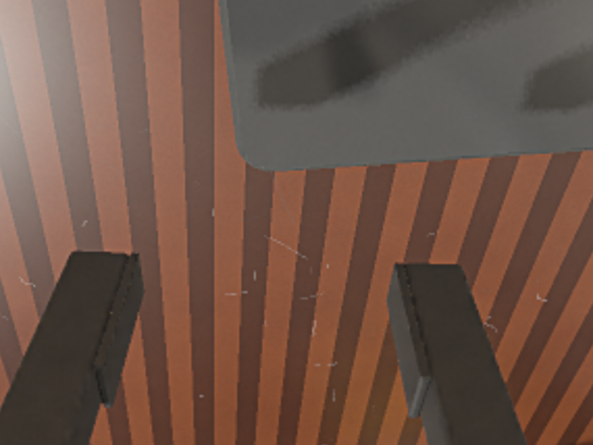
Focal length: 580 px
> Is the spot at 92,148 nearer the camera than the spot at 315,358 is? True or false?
true
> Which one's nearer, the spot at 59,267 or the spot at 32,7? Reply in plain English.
Between the spot at 32,7 and the spot at 59,267, the nearer to the camera turns out to be the spot at 32,7.
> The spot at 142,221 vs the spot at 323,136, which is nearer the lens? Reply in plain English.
Of the spot at 323,136 and the spot at 142,221, the one nearer the lens is the spot at 323,136.
